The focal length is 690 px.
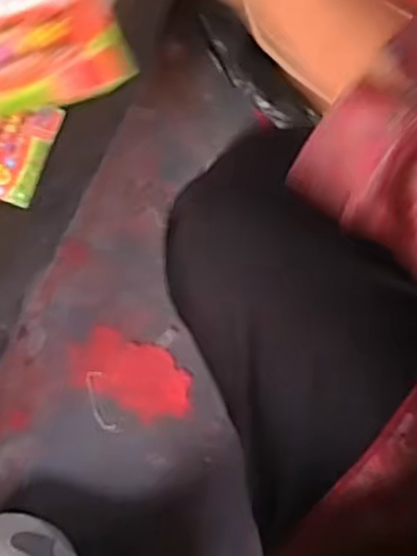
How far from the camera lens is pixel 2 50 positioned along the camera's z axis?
0.294 m

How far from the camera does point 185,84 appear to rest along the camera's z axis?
80.1cm

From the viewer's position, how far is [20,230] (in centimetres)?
70.7

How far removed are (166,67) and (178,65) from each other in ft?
0.049

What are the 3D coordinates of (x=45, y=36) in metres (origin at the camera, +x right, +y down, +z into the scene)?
(-0.069, -0.102, 0.290)

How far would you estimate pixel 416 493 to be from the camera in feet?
1.095

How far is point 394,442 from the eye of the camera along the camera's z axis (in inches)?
13.43

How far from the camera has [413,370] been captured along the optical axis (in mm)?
336

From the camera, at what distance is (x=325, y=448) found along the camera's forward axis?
1.181 ft

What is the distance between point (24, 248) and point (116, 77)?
440 millimetres

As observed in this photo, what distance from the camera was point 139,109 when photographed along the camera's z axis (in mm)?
795

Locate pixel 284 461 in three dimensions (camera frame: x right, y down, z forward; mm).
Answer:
(41, 89, 379)

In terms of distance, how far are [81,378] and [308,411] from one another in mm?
474

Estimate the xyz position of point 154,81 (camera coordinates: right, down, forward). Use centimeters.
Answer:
(-6.3, -22.8, 79.4)

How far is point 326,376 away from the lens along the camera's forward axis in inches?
13.63
